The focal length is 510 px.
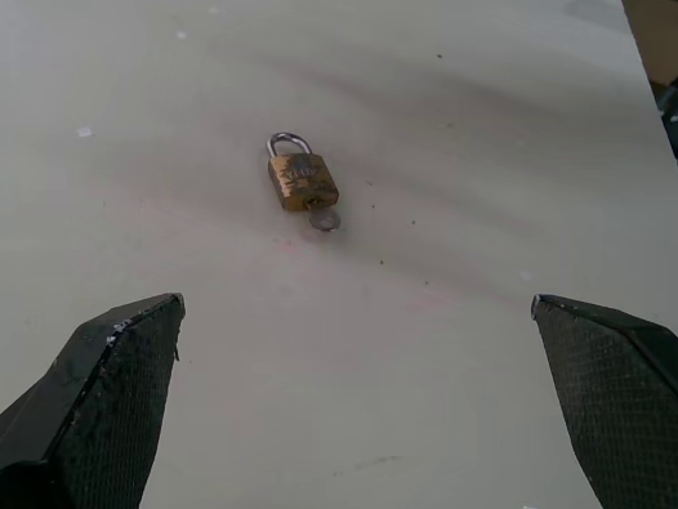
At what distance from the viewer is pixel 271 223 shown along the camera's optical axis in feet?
0.653

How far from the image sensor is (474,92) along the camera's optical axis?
0.993ft

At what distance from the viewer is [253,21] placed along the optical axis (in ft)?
0.961

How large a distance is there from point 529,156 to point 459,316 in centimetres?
12.3

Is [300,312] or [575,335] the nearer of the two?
[575,335]

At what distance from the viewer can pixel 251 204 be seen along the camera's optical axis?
0.665ft

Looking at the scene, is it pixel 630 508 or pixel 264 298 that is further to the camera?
pixel 264 298

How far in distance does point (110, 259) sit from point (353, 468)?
0.344ft

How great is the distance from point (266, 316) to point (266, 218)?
0.045 meters

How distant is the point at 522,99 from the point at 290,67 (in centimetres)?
14.1

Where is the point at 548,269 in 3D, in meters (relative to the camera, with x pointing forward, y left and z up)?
(0.219, -0.088, -0.007)

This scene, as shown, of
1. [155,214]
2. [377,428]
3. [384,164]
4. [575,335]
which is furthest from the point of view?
[384,164]

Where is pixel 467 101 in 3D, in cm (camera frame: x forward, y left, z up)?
(29.4, -7.2, 8.7)

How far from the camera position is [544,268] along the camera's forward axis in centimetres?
21.9

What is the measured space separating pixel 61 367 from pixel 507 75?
324 millimetres

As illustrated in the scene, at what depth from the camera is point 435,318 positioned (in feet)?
0.615

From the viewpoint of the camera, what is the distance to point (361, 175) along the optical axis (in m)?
0.229

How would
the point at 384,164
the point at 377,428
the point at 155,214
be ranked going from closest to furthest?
1. the point at 377,428
2. the point at 155,214
3. the point at 384,164

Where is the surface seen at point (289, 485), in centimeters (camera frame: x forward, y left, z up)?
(13.0, 1.3, -6.0)

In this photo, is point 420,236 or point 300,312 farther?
point 420,236

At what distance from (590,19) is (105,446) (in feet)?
1.596

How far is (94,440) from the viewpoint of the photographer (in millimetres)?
62

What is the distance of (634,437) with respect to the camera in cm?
7.3
